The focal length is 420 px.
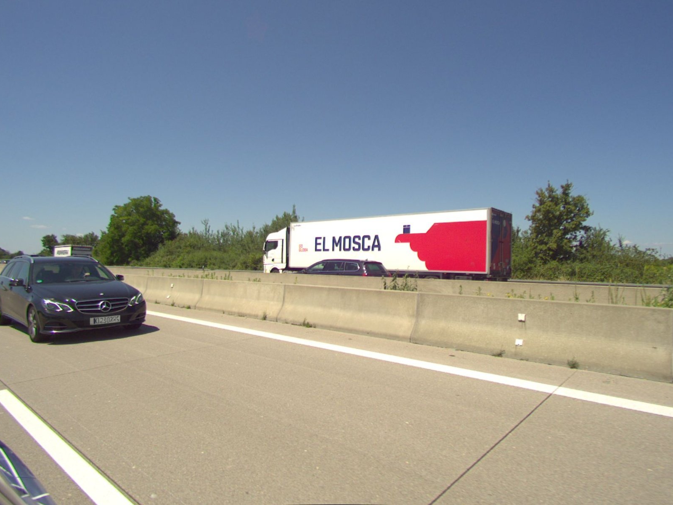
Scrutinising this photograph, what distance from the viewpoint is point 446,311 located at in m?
6.86

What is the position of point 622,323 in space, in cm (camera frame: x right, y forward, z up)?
(361, 529, -87)

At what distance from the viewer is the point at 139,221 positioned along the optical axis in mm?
73752

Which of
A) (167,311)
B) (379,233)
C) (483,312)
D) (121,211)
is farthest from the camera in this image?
(121,211)

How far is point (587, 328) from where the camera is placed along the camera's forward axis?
5.53 m

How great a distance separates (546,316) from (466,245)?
45.8ft

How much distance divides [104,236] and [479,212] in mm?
77500

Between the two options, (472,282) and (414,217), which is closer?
(472,282)

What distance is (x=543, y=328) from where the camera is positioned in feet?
19.4

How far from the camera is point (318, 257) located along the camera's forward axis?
84.8 feet

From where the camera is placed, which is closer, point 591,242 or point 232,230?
point 591,242

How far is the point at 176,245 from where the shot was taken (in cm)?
6724

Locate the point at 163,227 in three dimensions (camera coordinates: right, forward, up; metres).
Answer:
(-32.77, 79.91, 4.64)

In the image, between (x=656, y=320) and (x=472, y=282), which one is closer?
(x=656, y=320)

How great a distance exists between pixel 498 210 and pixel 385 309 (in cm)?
1287

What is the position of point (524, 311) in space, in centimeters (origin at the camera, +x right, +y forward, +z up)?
(271, 604, -82)

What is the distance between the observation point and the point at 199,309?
37.4ft

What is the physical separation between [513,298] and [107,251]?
84.5 meters

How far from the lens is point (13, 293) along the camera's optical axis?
9591 millimetres

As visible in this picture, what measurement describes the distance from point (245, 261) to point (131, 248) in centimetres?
3326

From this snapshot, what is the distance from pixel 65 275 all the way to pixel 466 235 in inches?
616

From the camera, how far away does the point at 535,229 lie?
17.4 m

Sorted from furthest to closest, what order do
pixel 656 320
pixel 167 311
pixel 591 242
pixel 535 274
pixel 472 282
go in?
pixel 591 242
pixel 535 274
pixel 167 311
pixel 472 282
pixel 656 320
